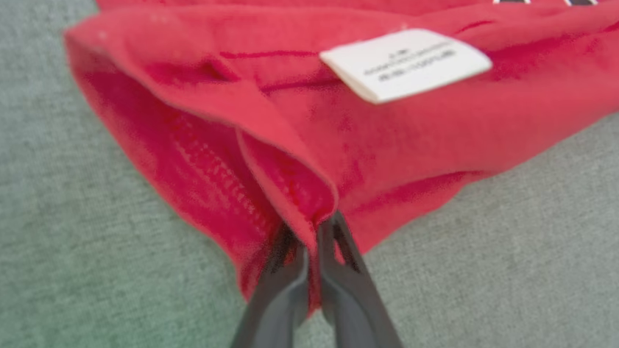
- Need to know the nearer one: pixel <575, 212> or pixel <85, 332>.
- Pixel <85, 332>, it seems.
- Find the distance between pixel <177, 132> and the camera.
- 8.7 centimetres from the camera.
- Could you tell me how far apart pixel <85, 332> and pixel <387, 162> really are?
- I get 8.5 centimetres.
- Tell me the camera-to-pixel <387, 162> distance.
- 10.4 centimetres from the camera.
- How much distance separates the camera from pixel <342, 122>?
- I'd estimate 10.1 centimetres.
